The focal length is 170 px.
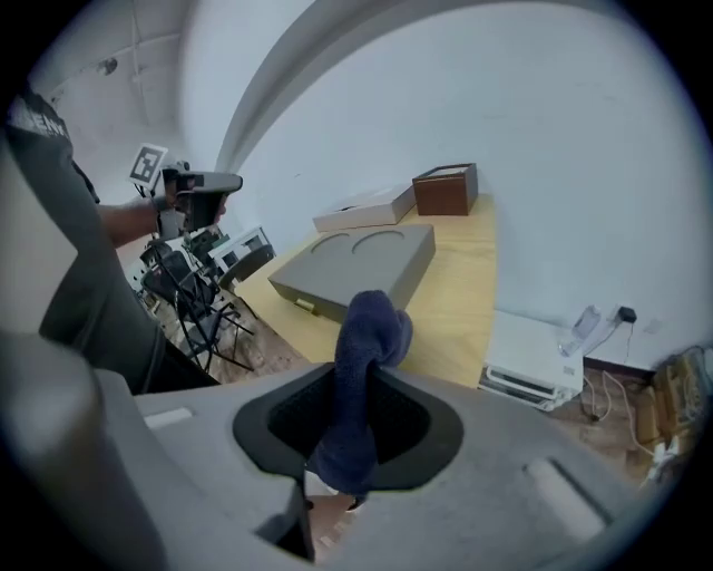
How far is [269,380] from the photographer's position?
0.073 metres

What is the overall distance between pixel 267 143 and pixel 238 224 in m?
1.726

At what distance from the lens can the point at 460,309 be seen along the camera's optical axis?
0.166m

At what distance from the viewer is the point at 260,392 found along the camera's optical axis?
0.201 feet

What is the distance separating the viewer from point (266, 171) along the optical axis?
0.982m

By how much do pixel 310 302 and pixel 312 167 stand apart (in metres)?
0.821

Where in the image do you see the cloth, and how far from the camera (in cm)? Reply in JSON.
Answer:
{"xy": [364, 334], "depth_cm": 10.2}

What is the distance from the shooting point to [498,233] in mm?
443

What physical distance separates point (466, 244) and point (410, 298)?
0.154m

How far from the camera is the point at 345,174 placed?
0.672m

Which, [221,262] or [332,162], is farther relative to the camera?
[221,262]

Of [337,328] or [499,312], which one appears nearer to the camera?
[337,328]

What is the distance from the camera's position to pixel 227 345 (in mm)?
1601

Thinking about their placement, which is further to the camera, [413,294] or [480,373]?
[413,294]

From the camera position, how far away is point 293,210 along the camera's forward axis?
1086mm

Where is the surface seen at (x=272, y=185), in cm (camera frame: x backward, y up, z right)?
(-105.0, 69.8, -58.1)

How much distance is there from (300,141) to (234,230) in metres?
2.301

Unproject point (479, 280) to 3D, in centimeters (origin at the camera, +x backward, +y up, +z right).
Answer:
(-18.5, 0.3, 16.0)
